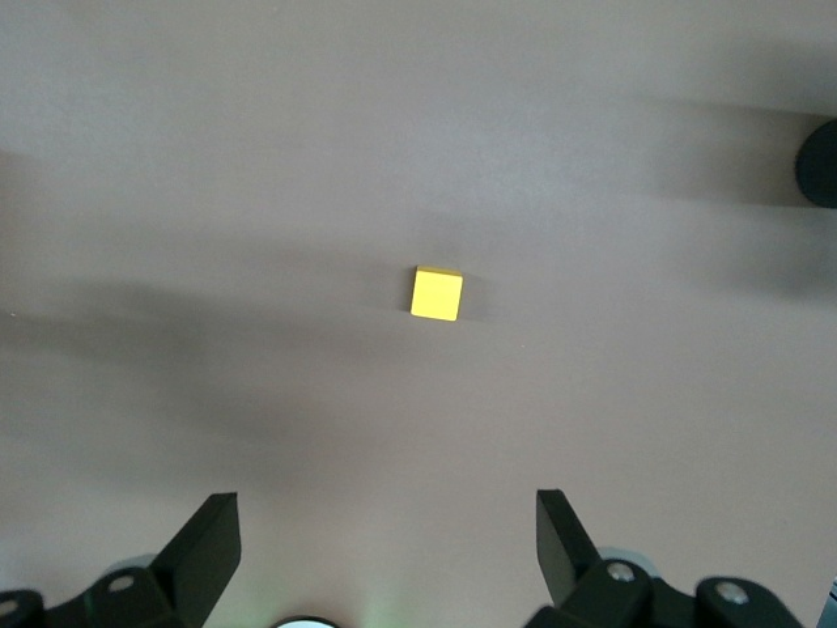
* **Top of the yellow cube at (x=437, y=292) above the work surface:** 48 mm
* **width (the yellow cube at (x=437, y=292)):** 49 mm
